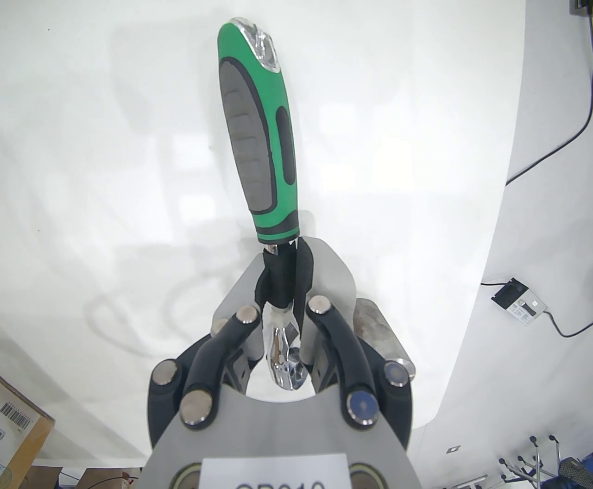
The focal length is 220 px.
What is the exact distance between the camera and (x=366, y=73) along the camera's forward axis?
10.0 cm

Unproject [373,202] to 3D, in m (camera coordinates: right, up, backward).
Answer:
(0.051, 0.025, -0.131)

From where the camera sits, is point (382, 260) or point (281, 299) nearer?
point (281, 299)

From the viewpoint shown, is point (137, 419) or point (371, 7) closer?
point (371, 7)

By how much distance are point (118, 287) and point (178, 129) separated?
0.110m

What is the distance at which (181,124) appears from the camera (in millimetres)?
106

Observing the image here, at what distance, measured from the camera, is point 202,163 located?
0.378 feet

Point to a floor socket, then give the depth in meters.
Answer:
[519, 304], 0.898 meters

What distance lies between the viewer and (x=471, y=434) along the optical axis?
155.1 centimetres

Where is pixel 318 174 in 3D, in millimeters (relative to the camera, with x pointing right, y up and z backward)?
(17, 38, -122)

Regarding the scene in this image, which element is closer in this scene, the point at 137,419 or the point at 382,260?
the point at 382,260

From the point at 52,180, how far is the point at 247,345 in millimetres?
134

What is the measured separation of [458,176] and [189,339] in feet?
0.706

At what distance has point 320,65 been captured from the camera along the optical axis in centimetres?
9.8

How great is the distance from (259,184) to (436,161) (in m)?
0.103

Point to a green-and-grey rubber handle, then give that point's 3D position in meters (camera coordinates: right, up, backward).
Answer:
(257, 139), at (-0.012, 0.041, -0.087)

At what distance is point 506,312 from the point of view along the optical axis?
1.008m

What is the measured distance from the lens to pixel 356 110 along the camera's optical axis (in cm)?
10.8

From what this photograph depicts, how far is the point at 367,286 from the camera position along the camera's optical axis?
161 mm
